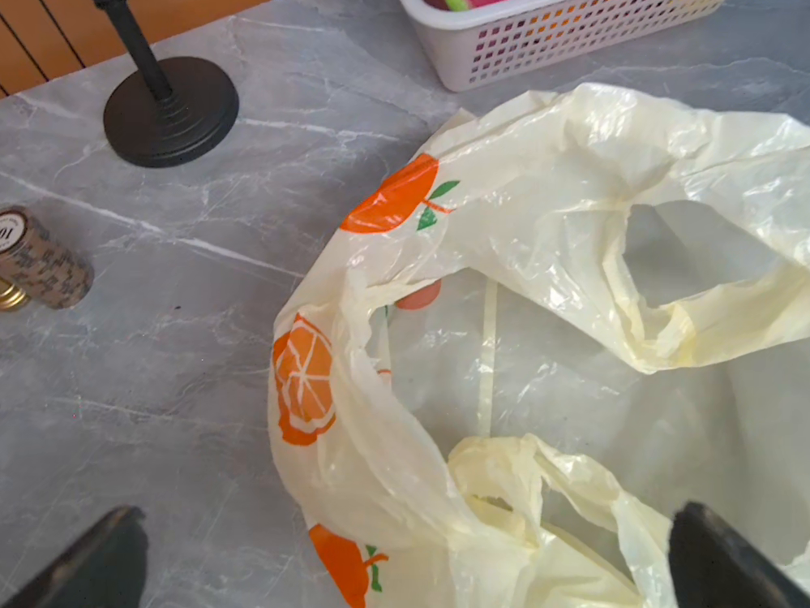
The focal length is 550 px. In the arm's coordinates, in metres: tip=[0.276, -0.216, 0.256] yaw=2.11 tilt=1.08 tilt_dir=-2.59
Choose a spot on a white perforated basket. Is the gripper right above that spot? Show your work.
White perforated basket: pixel (485, 43)
Where the gripper would land: (414, 593)
Gap right in the image: about 0.060 m
Gap up in the image: about 0.338 m
Image right, in the arm's axes = (cos(yaw), sin(yaw)) = (cos(2.11), sin(2.11)) = (-0.513, 0.858)
Image up, in the arm's axes = (-sin(yaw), cos(yaw)) = (-0.858, -0.513)
Move = gap right * image right + gap up * image up = 0.060 * (-0.513, 0.858) + 0.338 * (-0.858, -0.513) = (-0.321, -0.122) m
Goal = tip + move = (0.276, -0.216) + (-0.321, -0.122) = (-0.045, -0.338) m
Length of the move = sqrt((-0.321)^2 + (-0.122)^2) = 0.343 m
Lined up (within 0.02 m)? 0.343 >= 0.02, so no
